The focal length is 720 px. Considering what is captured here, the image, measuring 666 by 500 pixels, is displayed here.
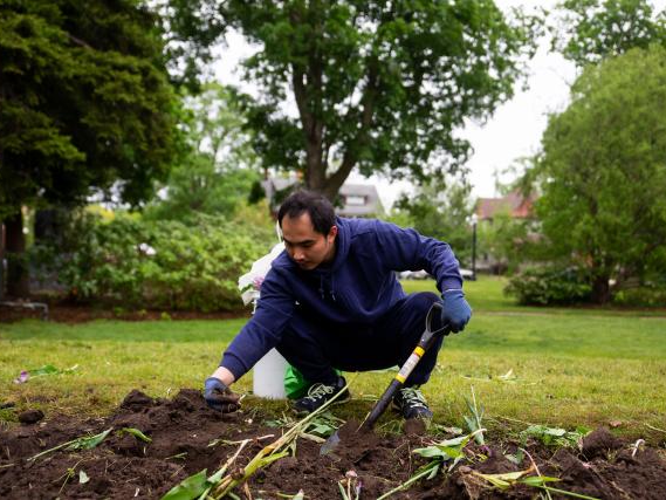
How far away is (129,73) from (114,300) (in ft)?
12.2

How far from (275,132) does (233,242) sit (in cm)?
713

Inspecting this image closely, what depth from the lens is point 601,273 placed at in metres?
17.3

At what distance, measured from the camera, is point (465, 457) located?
104 inches

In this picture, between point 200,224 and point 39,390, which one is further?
point 200,224

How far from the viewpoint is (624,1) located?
84.9 ft

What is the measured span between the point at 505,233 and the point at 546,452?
54.2 feet

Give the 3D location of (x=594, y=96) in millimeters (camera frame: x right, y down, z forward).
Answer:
(6328, -3717, 17491)

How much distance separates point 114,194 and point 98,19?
18.5 ft

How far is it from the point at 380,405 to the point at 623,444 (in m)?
1.02

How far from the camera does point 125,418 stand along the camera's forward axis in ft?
10.6

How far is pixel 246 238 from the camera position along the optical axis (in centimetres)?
1332

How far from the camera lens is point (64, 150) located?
9.99 meters

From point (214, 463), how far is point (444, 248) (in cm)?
150

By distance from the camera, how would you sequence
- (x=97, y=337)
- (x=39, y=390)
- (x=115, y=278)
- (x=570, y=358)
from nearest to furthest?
1. (x=39, y=390)
2. (x=570, y=358)
3. (x=97, y=337)
4. (x=115, y=278)

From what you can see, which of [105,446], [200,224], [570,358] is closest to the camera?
[105,446]

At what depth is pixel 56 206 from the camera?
42.1 feet

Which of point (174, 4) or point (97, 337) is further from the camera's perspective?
point (174, 4)

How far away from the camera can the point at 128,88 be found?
1123 cm

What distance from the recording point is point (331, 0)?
1744 centimetres

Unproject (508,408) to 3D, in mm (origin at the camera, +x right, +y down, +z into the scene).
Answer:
(960, 864, 3949)

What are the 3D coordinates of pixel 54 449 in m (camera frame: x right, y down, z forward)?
(-1.12, 0.80, 2.91)

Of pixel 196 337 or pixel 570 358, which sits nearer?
pixel 570 358
